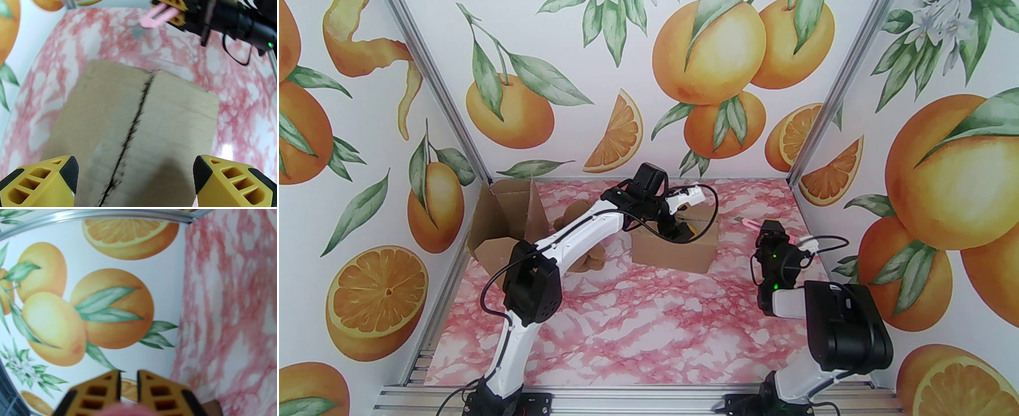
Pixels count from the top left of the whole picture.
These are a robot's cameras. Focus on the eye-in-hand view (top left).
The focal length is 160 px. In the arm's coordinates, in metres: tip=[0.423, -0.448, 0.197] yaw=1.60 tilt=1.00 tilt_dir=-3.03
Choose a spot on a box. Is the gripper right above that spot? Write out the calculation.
Box: at (165, 116)
Spot straight below the gripper: (128, 161)
Error right in the picture: about 0.027 m
Error up in the picture: about 0.032 m
Picture right, in the arm's axes = (cos(yaw), sin(yaw)) = (cos(1.60), sin(1.60)) = (-0.029, 1.000)
Picture up, in the arm's axes = (-sin(yaw), cos(yaw)) = (-1.000, -0.029)
Move = error right * picture right + error up * picture up = 0.027 * (-0.029, 1.000) + 0.032 * (-1.000, -0.029) = (-0.033, 0.026) m
Goal = tip + move = (0.423, -0.448) + (-0.033, 0.026) = (0.390, -0.422) m
Distance to move = sqrt((-0.033)^2 + 0.026^2) = 0.042 m
Lined up (within 0.02 m)? 0.042 >= 0.02, so no
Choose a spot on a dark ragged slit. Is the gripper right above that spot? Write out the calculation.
Dark ragged slit: at (134, 126)
Spot straight below the gripper: (128, 161)
Error right in the picture: about 0.005 m
Error up in the picture: about 0.026 m
Picture right, in the arm's axes = (cos(yaw), sin(yaw)) = (cos(1.60), sin(1.60)) = (-0.029, 1.000)
Picture up, in the arm's axes = (-sin(yaw), cos(yaw)) = (-1.000, -0.029)
Move = error right * picture right + error up * picture up = 0.005 * (-0.029, 1.000) + 0.026 * (-1.000, -0.029) = (-0.026, 0.004) m
Goal = tip + move = (0.423, -0.448) + (-0.026, 0.004) = (0.397, -0.444) m
Distance to move = sqrt((-0.026)^2 + 0.004^2) = 0.026 m
Lined up (within 0.02 m)? 0.026 >= 0.02, so no
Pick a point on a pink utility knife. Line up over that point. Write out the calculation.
Pink utility knife: at (153, 18)
Spot straight below the gripper: (128, 161)
Error right in the picture: about 0.030 m
Error up in the picture: about 0.162 m
Picture right, in the arm's axes = (cos(yaw), sin(yaw)) = (cos(1.60), sin(1.60)) = (-0.029, 1.000)
Picture up, in the arm's axes = (-sin(yaw), cos(yaw)) = (-1.000, -0.029)
Move = error right * picture right + error up * picture up = 0.030 * (-0.029, 1.000) + 0.162 * (-1.000, -0.029) = (-0.163, 0.025) m
Goal = tip + move = (0.423, -0.448) + (-0.163, 0.025) = (0.260, -0.423) m
Distance to move = sqrt((-0.163)^2 + 0.025^2) = 0.165 m
Lined up already (within 0.02 m)? 0.165 >= 0.02, so no
